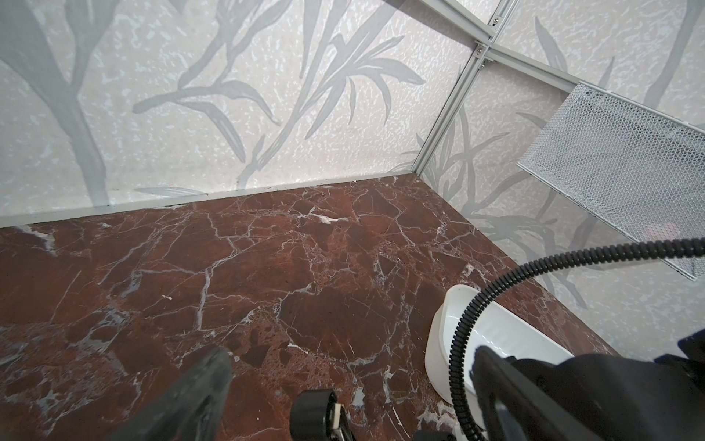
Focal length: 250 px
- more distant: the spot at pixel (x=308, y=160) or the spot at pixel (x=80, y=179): the spot at pixel (x=308, y=160)
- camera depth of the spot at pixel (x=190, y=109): 14.6 inches
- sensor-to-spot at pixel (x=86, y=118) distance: 12.2 inches
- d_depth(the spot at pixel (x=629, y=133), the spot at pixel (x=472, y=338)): 3.4 inches
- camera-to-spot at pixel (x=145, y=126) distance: 13.8 inches
